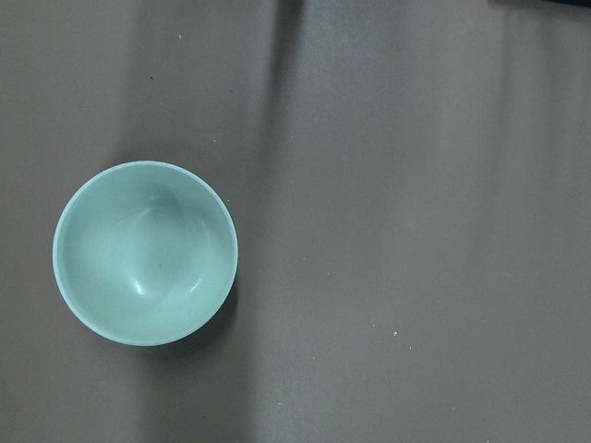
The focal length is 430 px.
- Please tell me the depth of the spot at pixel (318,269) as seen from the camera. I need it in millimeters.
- 368 mm
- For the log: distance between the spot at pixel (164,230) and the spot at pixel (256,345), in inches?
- 5.0 in
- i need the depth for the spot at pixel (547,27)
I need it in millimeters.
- 373 mm
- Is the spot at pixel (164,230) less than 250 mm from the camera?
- no
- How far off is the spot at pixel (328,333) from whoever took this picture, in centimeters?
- 36.7 cm
